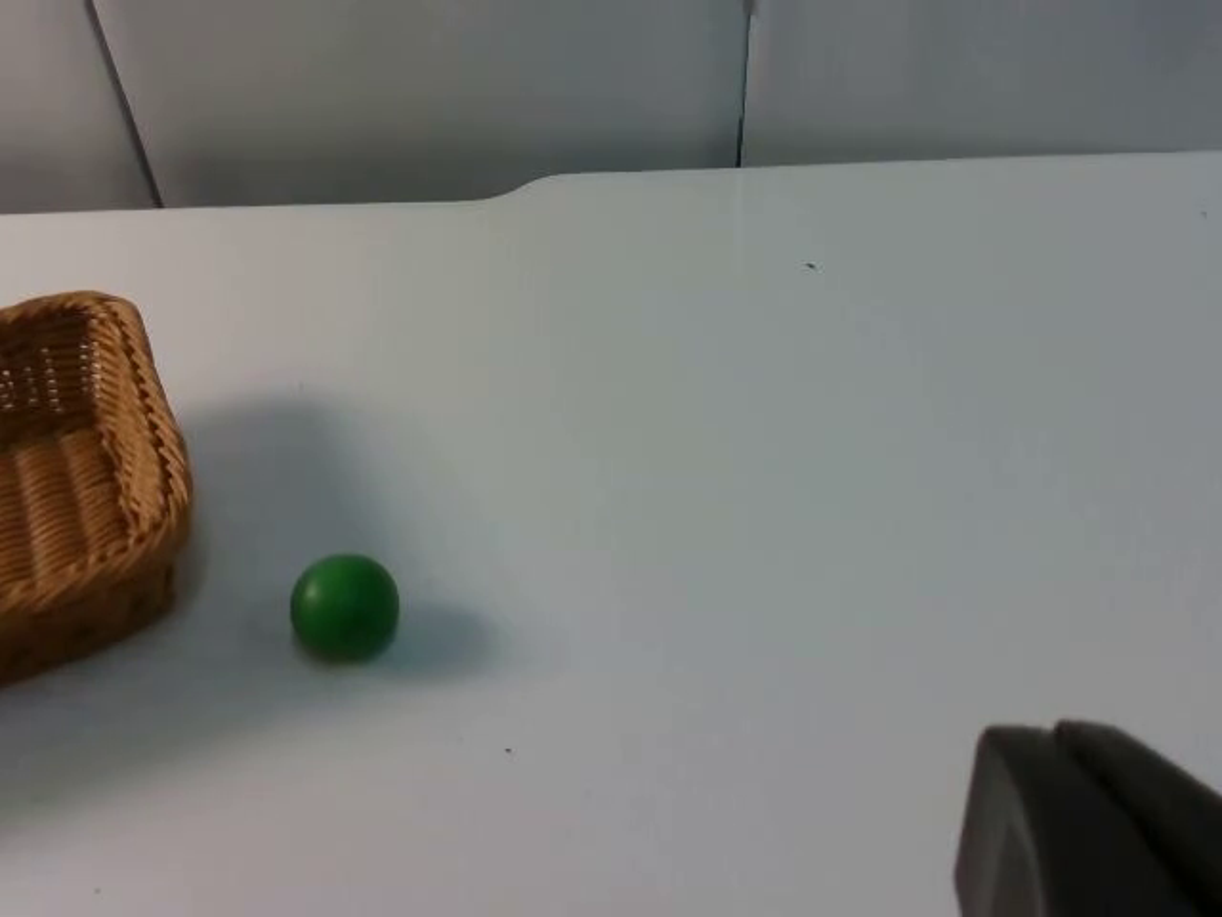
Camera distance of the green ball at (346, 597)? 466 mm
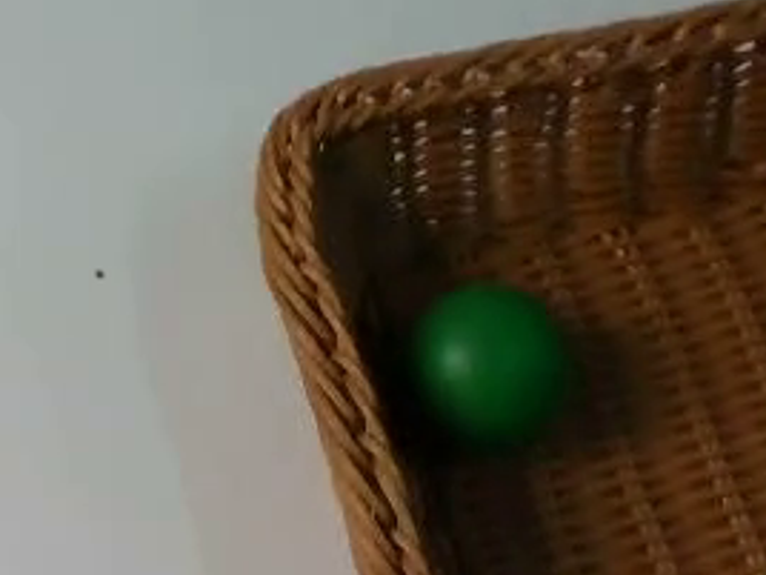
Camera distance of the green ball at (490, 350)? 449 mm
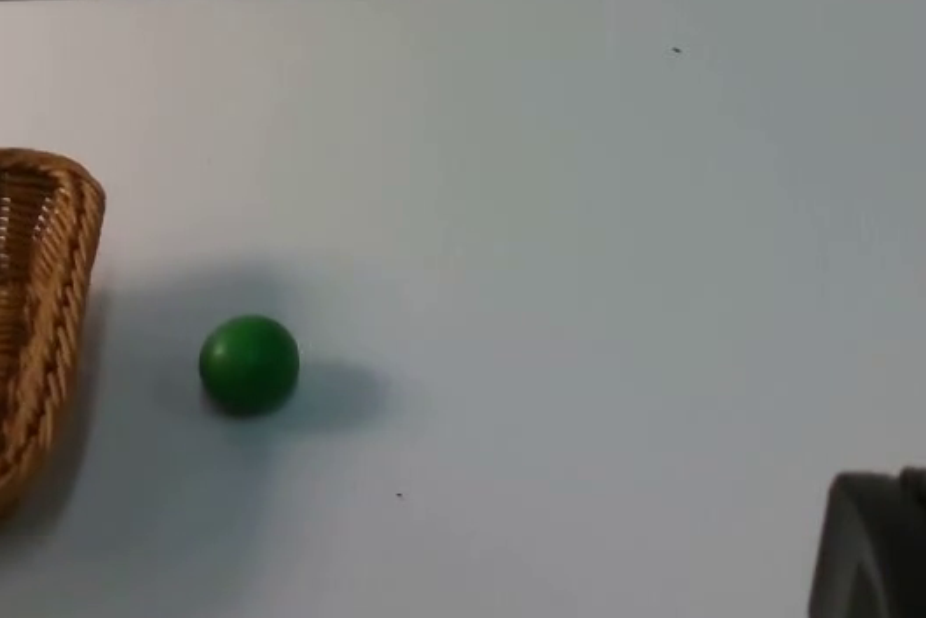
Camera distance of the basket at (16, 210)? 518 mm
